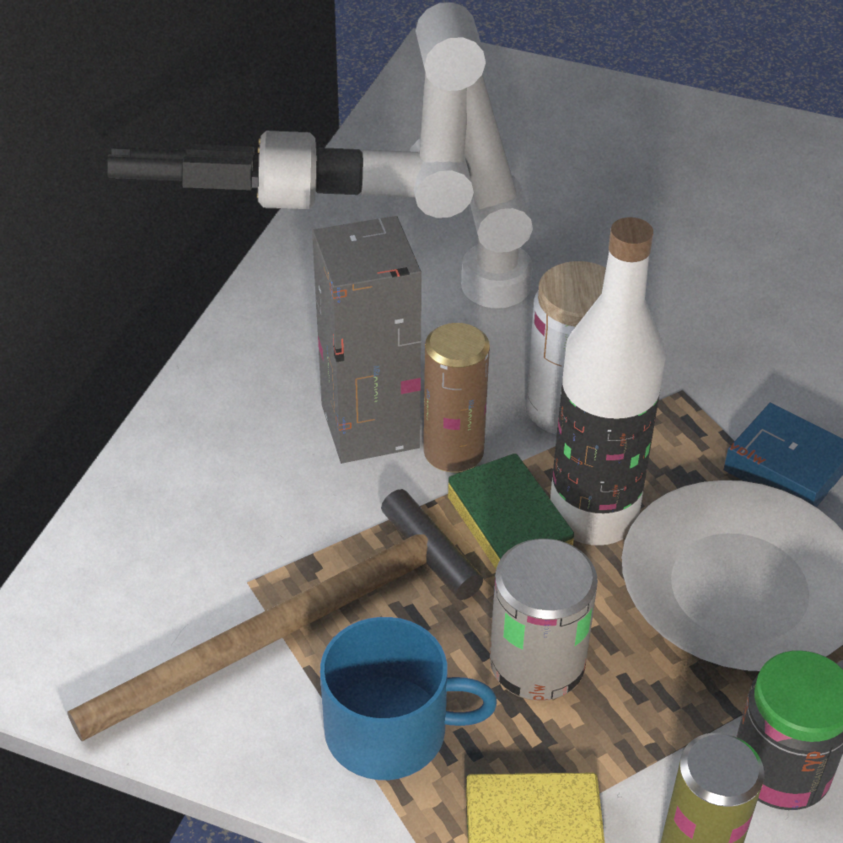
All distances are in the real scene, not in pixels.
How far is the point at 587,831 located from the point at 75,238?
0.727m

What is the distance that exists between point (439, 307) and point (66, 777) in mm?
707

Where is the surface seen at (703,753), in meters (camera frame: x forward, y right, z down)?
(0.965, 0.180, 0.212)

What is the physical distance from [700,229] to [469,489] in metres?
0.458

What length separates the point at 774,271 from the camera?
1511 mm

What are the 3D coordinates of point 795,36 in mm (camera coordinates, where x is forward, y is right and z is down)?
(3589, 887, -913)

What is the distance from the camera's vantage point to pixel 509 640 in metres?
1.107

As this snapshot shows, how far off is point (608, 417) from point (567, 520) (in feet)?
0.436

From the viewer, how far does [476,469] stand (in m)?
1.281

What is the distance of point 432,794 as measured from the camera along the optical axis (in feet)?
3.583

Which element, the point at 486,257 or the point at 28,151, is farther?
the point at 486,257

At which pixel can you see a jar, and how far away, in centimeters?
[796,727], 101.6 centimeters

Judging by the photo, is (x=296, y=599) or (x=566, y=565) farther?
(x=296, y=599)

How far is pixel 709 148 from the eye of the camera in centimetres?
165.6

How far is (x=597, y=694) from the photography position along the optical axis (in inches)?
45.42

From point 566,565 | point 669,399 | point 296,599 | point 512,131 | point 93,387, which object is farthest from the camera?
point 512,131

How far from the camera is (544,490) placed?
1300mm

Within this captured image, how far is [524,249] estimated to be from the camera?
153.2 cm
